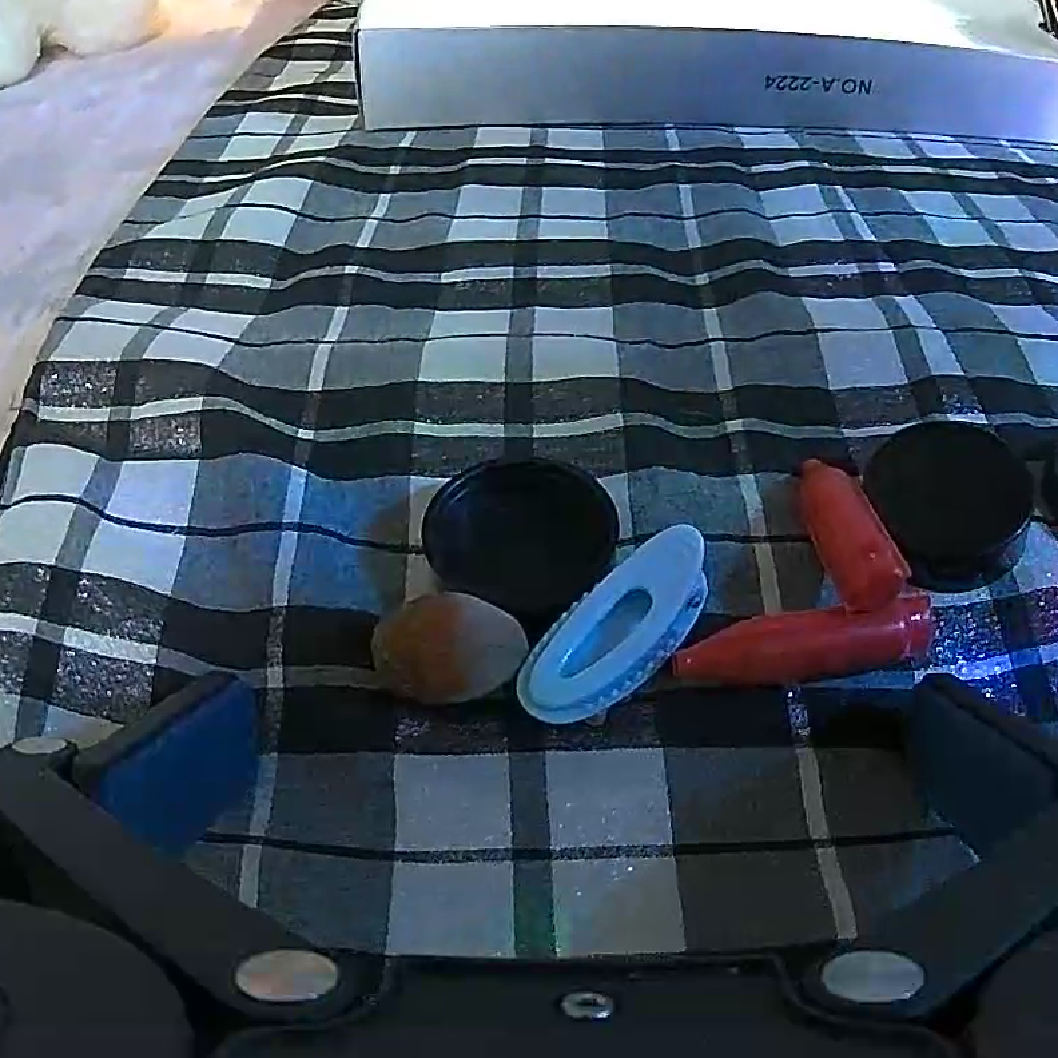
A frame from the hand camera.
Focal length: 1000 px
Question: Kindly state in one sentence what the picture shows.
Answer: The picture shows an open gripper facing a group of small objects on a plaid cloth, with a box in the background.

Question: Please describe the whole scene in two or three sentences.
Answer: A black, white and grey plaid cloth covers the surface, with a pale box lying across its far end. Near the open gripper are a rounded brown and whitish object, black round objects, a light blue oval item and two red tapered objects. A pale, soft-looking surface is visible at the upper left.

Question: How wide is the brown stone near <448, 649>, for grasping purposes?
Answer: About 23 mm

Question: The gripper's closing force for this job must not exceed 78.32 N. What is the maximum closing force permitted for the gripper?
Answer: 78.32 N

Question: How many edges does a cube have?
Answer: A cube has twelve edges.

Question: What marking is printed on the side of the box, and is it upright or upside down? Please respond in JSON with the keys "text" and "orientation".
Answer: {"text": "NO.A-2224", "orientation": "upside down"}

